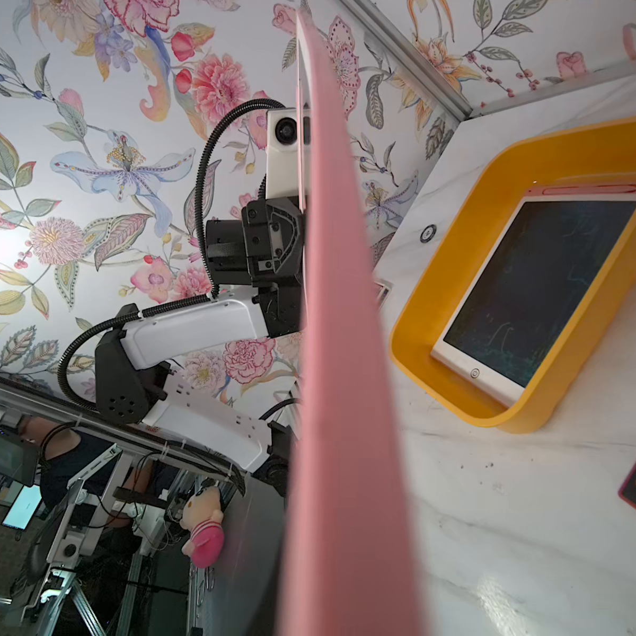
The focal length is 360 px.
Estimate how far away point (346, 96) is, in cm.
79.4
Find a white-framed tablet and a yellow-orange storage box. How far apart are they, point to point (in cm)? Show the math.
White-framed tablet: at (542, 292), depth: about 44.8 cm
Yellow-orange storage box: at (476, 221), depth: about 54.6 cm
Offset across the image: about 11.2 cm
Depth offset = 54.6 - 44.8 = 9.8 cm
Distance = sqrt(offset across the image^2 + depth offset^2) = sqrt(11.2^2 + 9.8^2) = 14.9 cm
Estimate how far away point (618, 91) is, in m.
0.496
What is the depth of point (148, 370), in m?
0.427
